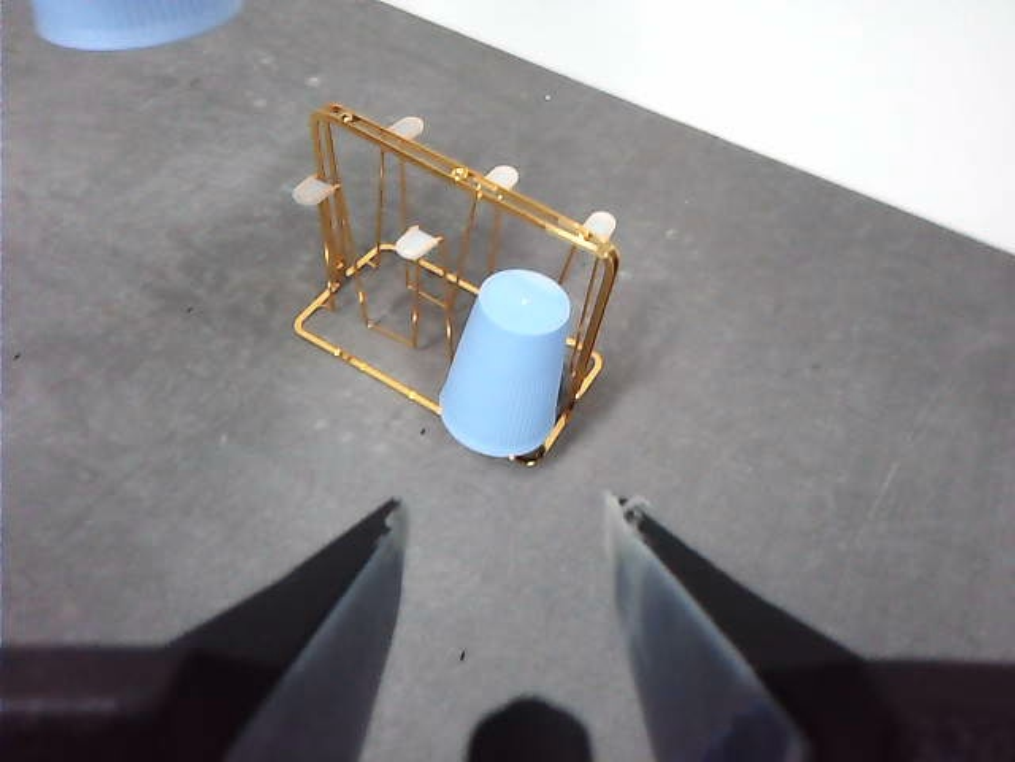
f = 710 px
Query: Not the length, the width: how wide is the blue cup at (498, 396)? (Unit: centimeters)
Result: 6.4 centimeters
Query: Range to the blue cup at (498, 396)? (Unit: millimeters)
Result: 422 millimeters
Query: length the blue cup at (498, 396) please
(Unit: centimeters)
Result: 11.8 centimeters
